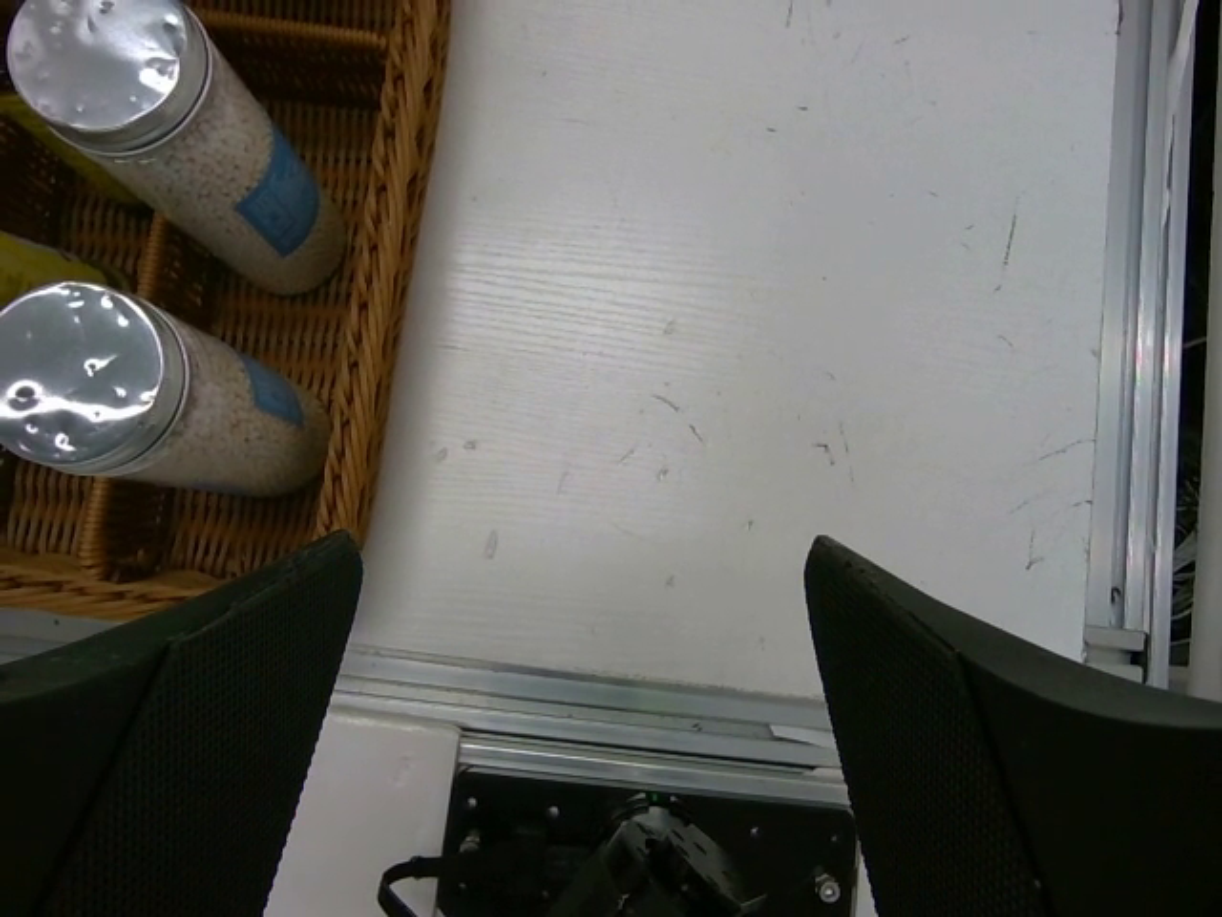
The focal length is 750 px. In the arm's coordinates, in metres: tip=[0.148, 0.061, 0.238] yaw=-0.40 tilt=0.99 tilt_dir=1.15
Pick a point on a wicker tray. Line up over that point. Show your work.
Wicker tray: pixel (346, 75)
Spot straight below the gripper: (586, 548)
Error right in the image ≈ -0.119 m
Error up in the image ≈ 0.229 m
Image right, in the arm's axes = (cos(yaw), sin(yaw)) = (cos(-0.40), sin(-0.40)) = (0.921, -0.389)
Image up, in the arm's axes = (-sin(yaw), cos(yaw)) = (0.389, 0.921)
Move = error right × image right + error up × image up = -0.119 × (0.921, -0.389) + 0.229 × (0.389, 0.921) = (-0.021, 0.257) m
Target = tip + move = (0.148, 0.061) + (-0.021, 0.257) = (0.127, 0.318) m
Length of the move = √((-0.021)² + 0.257²) = 0.258 m
Already lined up (within 0.02 m)? 0.258 ≥ 0.02, so no
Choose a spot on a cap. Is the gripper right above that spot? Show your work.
Cap: pixel (90, 358)
Spot straight below the gripper: (586, 548)
Error right in the image ≈ -0.145 m
Error up in the image ≈ 0.056 m
Image right, in the arm's axes = (cos(yaw), sin(yaw)) = (cos(-0.40), sin(-0.40)) = (0.921, -0.389)
Image up, in the arm's axes = (-sin(yaw), cos(yaw)) = (0.389, 0.921)
Move = error right × image right + error up × image up = -0.145 × (0.921, -0.389) + 0.056 × (0.389, 0.921) = (-0.112, 0.108) m
Target = tip + move = (0.148, 0.061) + (-0.112, 0.108) = (0.036, 0.169) m
Length of the move = √((-0.112)² + 0.108²) = 0.156 m
Lined up (within 0.02 m)? 0.156 ≥ 0.02, so no
